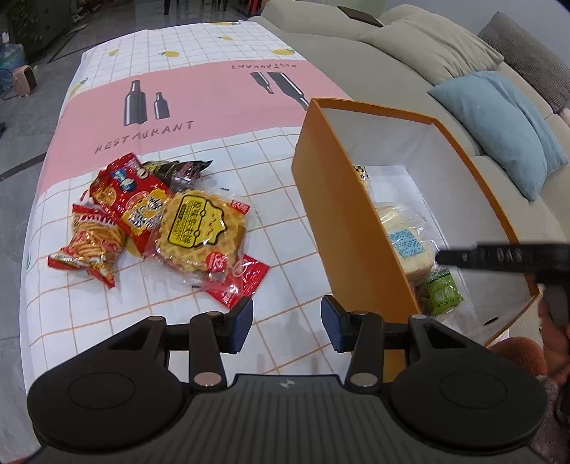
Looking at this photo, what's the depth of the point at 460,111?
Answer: 55.0 cm
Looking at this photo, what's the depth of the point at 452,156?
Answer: 31.3 cm
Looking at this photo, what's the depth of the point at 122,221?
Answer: 22.2 cm
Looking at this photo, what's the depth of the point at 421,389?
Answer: 5.2 cm
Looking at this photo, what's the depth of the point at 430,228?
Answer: 35.2 cm
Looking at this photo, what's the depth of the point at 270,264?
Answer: 28.0 cm
